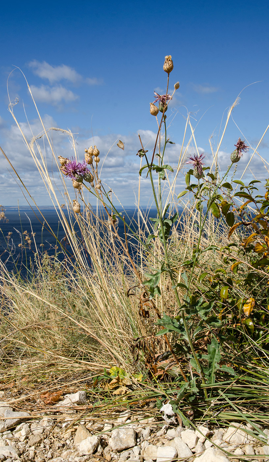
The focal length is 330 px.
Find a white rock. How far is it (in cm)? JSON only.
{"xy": [74, 399], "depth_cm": 64.4}
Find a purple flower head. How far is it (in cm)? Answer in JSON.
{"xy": [75, 168], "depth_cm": 63.0}
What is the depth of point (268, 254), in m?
0.61
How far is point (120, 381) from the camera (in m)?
0.69
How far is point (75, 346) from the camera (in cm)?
83.2
